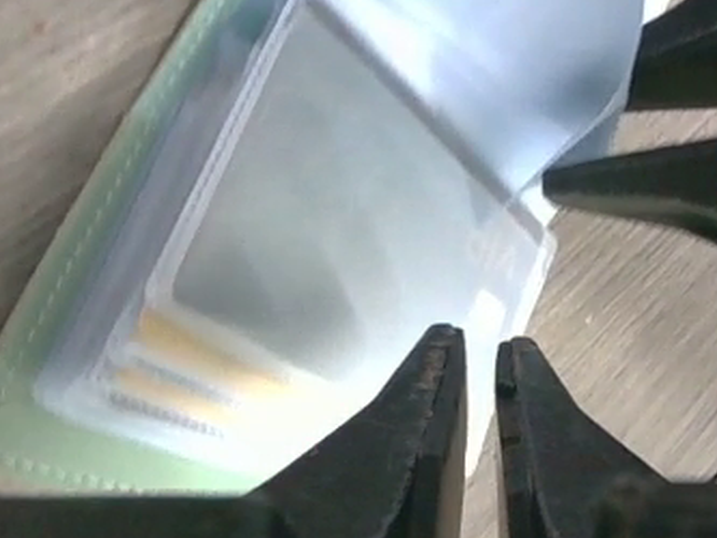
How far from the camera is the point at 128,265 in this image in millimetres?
147

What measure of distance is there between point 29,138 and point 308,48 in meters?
0.04

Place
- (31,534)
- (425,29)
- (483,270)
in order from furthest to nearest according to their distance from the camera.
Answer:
(483,270) → (425,29) → (31,534)

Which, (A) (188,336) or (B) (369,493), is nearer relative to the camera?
(B) (369,493)

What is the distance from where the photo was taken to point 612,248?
0.25 m

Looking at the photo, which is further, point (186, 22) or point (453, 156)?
point (453, 156)

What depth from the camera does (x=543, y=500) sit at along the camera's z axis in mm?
78

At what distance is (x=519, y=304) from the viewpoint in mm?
201

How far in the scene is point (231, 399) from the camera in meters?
0.16

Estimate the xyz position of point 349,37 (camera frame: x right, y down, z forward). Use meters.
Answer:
(-0.001, -0.039, 0.156)

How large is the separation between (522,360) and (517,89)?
2.68 inches

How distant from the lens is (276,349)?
0.518ft

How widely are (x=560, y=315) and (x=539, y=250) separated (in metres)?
0.05

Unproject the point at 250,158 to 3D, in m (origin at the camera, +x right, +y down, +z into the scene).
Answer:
(-0.016, -0.017, 0.146)

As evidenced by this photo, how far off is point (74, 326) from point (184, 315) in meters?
0.02

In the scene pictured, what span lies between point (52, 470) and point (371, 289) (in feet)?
0.20

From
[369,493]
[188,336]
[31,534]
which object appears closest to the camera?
[31,534]

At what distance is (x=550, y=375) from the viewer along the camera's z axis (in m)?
0.12

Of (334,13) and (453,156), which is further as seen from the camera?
(453,156)

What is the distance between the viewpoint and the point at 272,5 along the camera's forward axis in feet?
0.52

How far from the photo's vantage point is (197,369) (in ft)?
0.49

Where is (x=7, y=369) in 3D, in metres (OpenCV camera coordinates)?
(-0.053, 0.015, 0.152)

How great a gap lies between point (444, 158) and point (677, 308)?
0.478 ft
